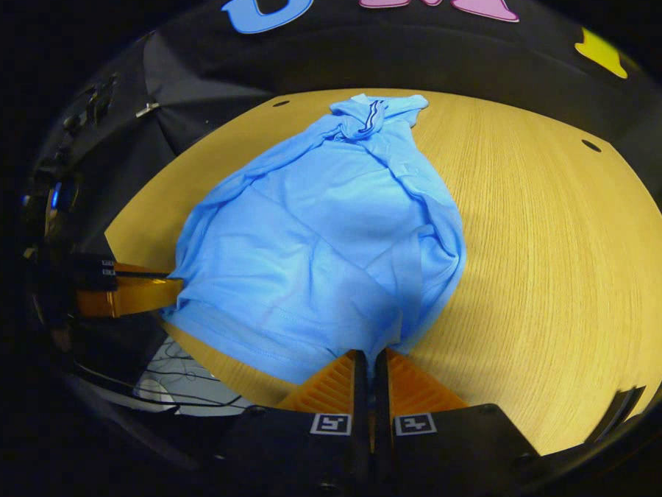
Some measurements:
[request] Farther one, pixel (379, 331) or the shirt at pixel (316, 243)?
[reply] The shirt at pixel (316, 243)
[request] Give me the range from the camera to the table at pixel (558, 257).
[reply] About 138 millimeters
[request] If I drew a straight line from the shirt at pixel (316, 243) to the table at pixel (558, 257), how long would it be?
[reply] About 221 millimeters
[request] Measure how far pixel (403, 383) and pixel (379, 331) are from each other.
[reply] About 50 millimeters
[request] Give me the range from the camera to pixel (327, 249).
[reply] About 186 millimeters
[request] What's the depth of pixel (403, 383) in this frame?
[reply] About 91 millimeters
